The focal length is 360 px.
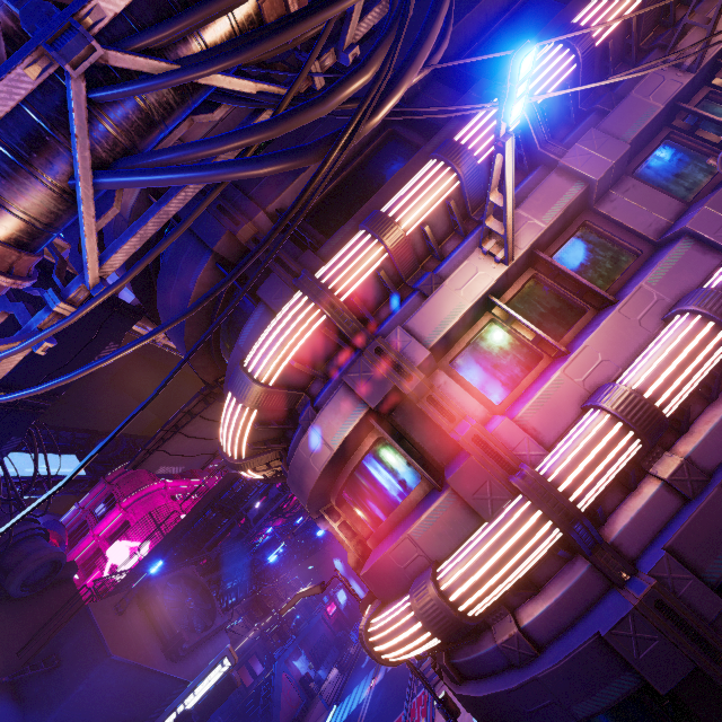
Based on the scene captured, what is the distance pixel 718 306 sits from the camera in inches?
187

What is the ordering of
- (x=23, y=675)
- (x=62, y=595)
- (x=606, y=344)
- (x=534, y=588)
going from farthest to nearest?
(x=62, y=595) > (x=23, y=675) > (x=606, y=344) > (x=534, y=588)

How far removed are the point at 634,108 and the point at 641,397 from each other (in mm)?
5552

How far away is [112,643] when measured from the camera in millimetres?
17344

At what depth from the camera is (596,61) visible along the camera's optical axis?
6953 millimetres

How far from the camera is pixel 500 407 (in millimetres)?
6094

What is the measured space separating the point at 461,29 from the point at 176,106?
7237 millimetres

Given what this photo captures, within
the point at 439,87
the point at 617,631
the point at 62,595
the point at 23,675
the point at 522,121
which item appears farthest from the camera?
the point at 62,595

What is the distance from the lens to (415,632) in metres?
5.24

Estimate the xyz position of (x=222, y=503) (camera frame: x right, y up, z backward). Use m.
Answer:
(-12.91, -13.33, -33.72)

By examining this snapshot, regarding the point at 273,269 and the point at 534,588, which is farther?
the point at 273,269

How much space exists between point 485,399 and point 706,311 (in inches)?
122

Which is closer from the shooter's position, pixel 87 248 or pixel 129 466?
pixel 87 248

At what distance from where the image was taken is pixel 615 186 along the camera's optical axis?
6637 millimetres

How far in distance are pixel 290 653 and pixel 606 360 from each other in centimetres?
4513

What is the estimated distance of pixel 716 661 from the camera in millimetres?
4012

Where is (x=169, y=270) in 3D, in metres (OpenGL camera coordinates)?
(-4.33, 2.06, -8.17)

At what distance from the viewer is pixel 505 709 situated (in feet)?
17.0

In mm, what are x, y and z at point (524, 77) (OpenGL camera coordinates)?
(1623, 2824, -3594)

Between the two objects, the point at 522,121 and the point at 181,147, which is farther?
the point at 522,121

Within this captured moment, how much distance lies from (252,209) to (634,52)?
324 inches

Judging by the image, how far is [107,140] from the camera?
14.2 ft

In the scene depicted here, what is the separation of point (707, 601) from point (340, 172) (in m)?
9.44
